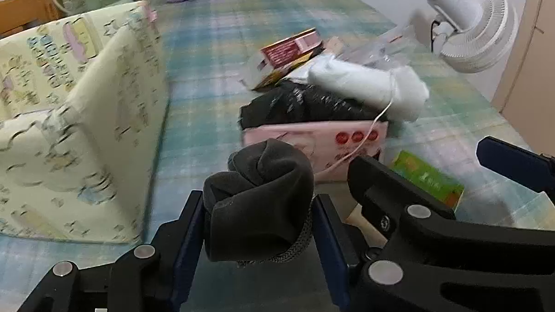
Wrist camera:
need width of the rolled grey sock near 259,195
Report lengths in inches. -> ~1.7 inches
Find the depth of the rolled grey sock near 259,195. Report lengths in inches. -> ~4.1 inches
